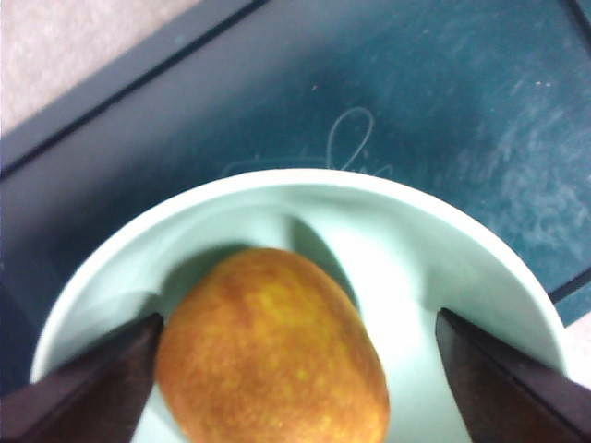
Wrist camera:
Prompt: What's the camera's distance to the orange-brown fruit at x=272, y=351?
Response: 10.3 cm

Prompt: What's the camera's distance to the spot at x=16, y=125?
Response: 15.1 cm

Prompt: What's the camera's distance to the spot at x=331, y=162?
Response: 15.3 cm

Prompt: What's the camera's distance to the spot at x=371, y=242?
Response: 14.1 cm

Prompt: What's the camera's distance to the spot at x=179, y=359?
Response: 10.9 cm

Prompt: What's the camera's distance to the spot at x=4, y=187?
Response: 15.2 cm

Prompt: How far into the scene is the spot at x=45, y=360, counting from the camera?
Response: 9.0 cm

